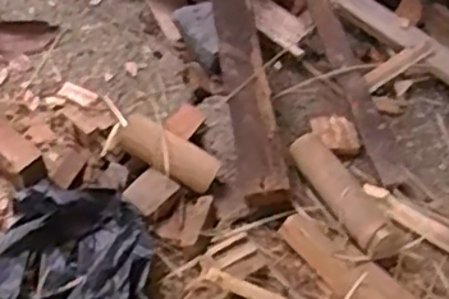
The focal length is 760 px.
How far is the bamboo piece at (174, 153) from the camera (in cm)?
98.4
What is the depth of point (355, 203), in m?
0.965
